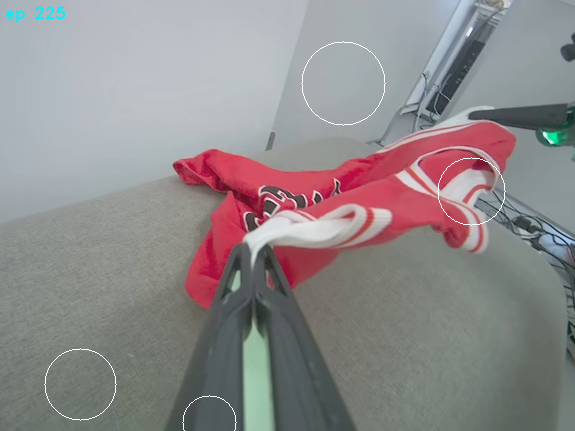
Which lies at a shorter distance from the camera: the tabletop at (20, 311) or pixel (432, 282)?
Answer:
The tabletop at (20, 311).
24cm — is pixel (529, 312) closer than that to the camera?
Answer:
No.
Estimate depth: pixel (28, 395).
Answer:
17.7cm.
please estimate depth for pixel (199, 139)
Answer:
53.1cm.
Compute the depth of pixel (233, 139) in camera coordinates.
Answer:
59.9cm.
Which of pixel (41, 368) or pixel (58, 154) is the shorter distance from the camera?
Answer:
Pixel (41, 368).
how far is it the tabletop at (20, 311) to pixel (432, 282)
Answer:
44.7cm.
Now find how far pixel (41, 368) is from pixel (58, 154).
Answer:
28.8cm.
